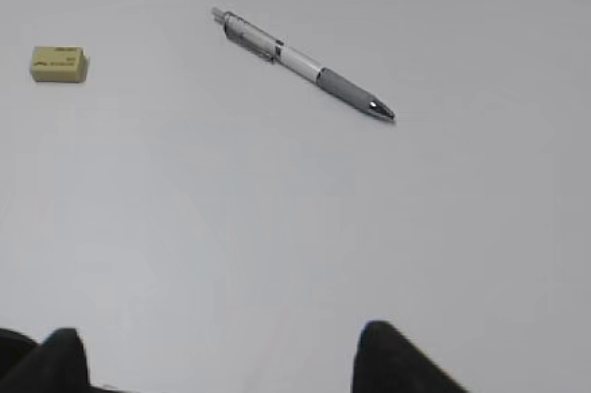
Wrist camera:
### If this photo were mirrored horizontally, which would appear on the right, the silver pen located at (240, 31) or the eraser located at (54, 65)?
the eraser

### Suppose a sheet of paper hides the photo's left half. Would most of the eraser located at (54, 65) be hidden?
yes

